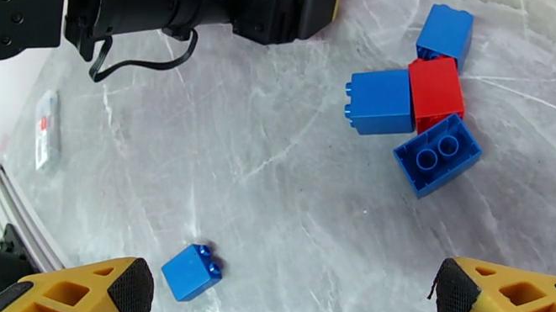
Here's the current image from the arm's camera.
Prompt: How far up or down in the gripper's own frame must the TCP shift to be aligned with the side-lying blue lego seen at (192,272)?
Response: Move the gripper 12.7 centimeters down.

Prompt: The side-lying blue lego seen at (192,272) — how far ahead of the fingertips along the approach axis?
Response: That'd be 9.3 centimeters.

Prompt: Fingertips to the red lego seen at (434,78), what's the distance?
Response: Approximately 16.2 centimeters.

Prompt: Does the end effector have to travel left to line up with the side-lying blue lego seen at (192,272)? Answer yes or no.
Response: yes

